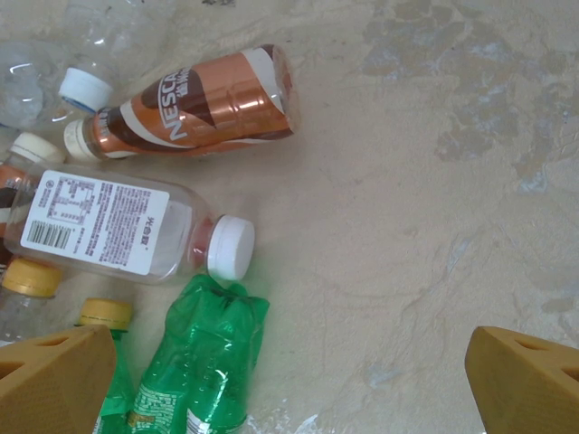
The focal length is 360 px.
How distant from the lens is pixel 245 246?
0.22m

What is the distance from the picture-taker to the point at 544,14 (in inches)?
10.05

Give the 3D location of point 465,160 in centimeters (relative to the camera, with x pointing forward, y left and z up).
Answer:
(24.3, -12.2, 3.7)

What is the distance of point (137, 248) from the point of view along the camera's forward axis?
0.707 feet

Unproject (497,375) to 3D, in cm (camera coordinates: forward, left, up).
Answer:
(8.1, -4.8, -3.7)

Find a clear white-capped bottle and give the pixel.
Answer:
[128,227]

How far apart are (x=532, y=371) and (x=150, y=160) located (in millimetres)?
263

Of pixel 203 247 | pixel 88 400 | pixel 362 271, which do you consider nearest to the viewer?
pixel 88 400

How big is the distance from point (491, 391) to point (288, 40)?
10.56 inches

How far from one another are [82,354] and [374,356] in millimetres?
186

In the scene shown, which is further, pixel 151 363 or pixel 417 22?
pixel 417 22

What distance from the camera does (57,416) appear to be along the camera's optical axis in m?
0.07

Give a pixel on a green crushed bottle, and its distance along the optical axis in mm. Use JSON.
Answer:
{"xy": [200, 363], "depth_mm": 195}

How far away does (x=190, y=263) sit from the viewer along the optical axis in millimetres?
222

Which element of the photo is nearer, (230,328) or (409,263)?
(230,328)

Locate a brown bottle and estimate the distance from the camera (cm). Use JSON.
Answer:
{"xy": [194, 103], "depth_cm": 21.0}

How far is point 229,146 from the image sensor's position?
8.98 inches

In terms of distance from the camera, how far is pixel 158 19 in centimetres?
27.2

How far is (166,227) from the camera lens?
216 mm

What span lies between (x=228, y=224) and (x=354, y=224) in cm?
8.6
